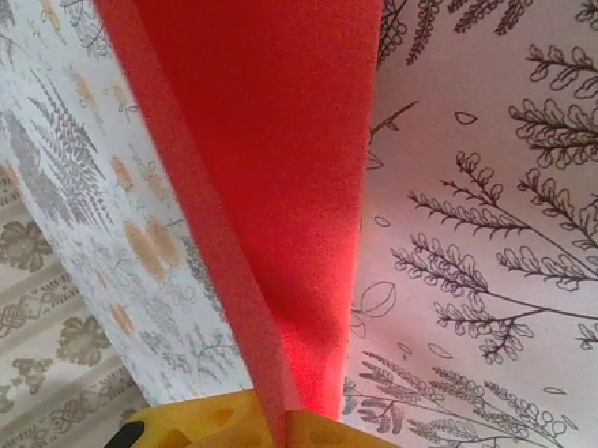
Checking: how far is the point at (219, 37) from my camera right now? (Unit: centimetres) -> 10.4 cm.
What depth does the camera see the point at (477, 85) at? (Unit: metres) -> 0.090 m.
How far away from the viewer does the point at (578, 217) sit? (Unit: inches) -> 3.5 in.
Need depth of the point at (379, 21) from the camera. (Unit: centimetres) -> 9.3 cm.
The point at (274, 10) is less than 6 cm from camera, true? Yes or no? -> No.
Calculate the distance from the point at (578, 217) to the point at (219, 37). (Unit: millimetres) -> 72 mm.
